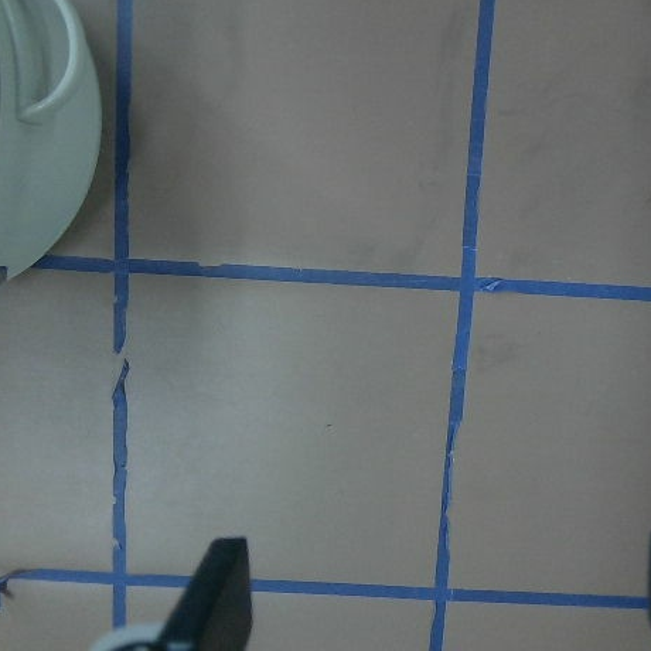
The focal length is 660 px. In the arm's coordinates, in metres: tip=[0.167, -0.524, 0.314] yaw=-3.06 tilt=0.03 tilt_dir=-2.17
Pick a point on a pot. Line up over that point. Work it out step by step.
Pot: at (20, 98)
Spot straight below the gripper: (408, 360)
Gap right in the image ≈ -0.193 m
Gap up in the image ≈ 0.155 m
Image right, in the arm's axes = (cos(yaw), sin(yaw)) = (cos(-3.06), sin(-3.06)) = (-0.997, -0.082)
Image up, in the arm's axes = (-sin(yaw), cos(yaw)) = (0.082, -0.997)
Move = gap right × image right + gap up × image up = -0.193 × (-0.997, -0.082) + 0.155 × (0.082, -0.997) = (0.205, -0.139) m
Goal = tip + move = (0.167, -0.524) + (0.205, -0.139) = (0.372, -0.663) m
Length of the move = √(0.205² + (-0.139)²) = 0.248 m
Lined up already (within 0.02 m)? 0.248 ≥ 0.02, so no
